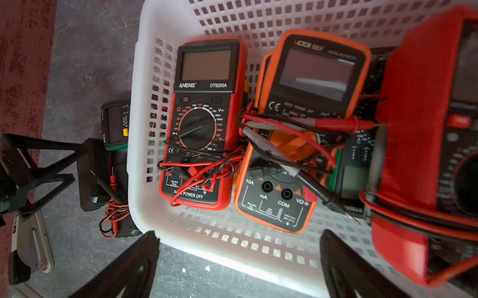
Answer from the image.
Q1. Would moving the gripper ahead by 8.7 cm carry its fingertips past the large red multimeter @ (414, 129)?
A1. Yes.

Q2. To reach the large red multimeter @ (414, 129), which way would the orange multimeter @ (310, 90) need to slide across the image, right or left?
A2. right

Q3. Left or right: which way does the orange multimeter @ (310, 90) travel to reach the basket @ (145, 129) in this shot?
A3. left

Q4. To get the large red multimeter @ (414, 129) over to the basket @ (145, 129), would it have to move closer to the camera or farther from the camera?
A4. farther

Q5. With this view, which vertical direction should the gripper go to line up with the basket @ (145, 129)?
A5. up

